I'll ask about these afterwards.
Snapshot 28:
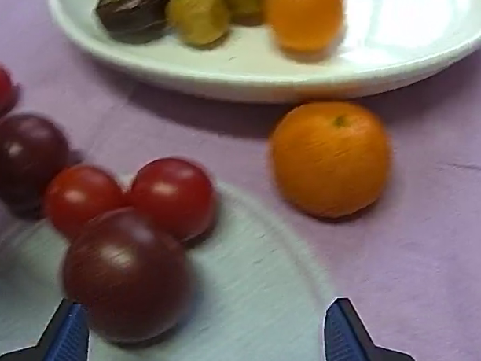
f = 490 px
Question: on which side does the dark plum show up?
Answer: left

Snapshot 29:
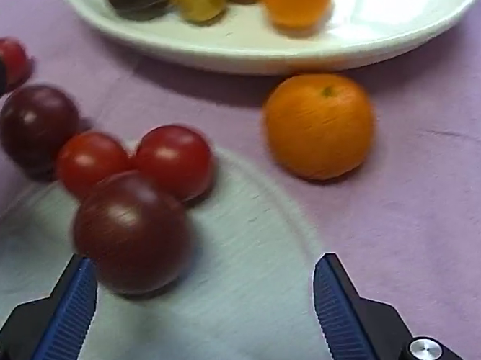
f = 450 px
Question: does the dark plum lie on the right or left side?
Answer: left

